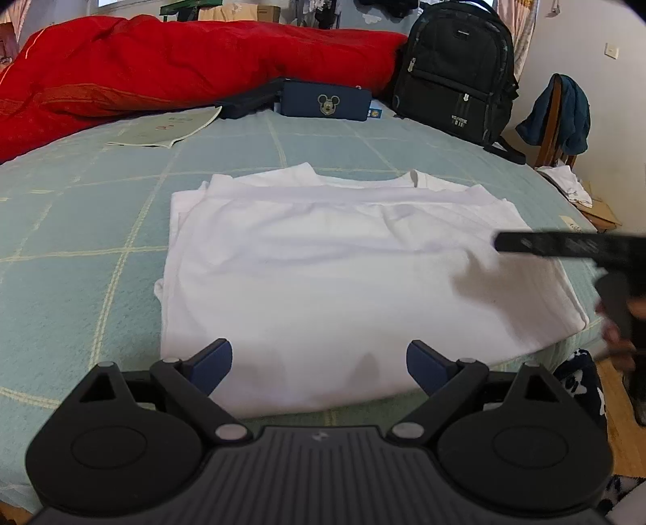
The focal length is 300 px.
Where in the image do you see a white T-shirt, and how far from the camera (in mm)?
(323,275), 226 mm

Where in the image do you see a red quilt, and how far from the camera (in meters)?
(162,69), 0.513 meters

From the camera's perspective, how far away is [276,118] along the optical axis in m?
0.550

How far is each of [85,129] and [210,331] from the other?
671 mm

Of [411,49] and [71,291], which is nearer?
[71,291]

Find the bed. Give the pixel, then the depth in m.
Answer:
[81, 242], 0.229 m

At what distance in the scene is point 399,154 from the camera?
0.472 meters

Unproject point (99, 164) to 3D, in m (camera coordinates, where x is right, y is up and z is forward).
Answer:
(-0.345, 0.169, 0.356)

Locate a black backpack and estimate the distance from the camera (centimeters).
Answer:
(456,73), 60.5 centimeters

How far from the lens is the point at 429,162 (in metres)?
0.471

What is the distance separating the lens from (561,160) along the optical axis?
105.6cm

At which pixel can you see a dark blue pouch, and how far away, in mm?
[327,105], 579 mm

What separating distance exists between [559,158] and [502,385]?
5.219 feet

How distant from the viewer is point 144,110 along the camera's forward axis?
53.1 cm

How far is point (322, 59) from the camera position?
25.36 inches

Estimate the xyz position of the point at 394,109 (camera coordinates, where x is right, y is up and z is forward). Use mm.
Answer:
(207, 451, 732)

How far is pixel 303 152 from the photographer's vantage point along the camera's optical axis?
42.2 centimetres

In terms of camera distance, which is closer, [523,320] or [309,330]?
[309,330]

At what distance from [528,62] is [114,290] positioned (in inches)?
91.31

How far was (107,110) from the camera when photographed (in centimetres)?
48.2

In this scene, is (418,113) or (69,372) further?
(418,113)

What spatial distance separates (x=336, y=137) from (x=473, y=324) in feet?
1.338
